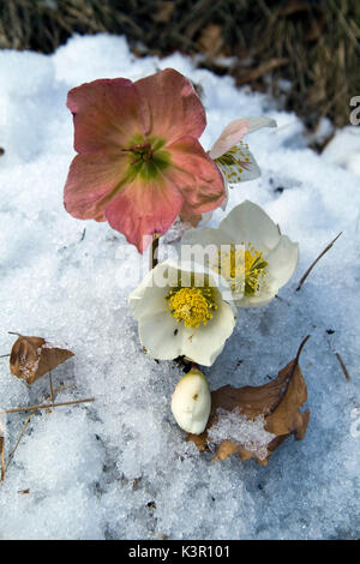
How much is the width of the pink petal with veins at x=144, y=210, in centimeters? about 2.8 centimeters
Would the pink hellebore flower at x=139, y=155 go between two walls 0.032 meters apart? no
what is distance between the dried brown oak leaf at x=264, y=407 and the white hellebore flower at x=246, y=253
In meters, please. about 0.064 meters
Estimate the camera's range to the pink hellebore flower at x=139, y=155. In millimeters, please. about 296 millimeters
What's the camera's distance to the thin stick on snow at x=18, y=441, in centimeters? about 31.1 centimeters
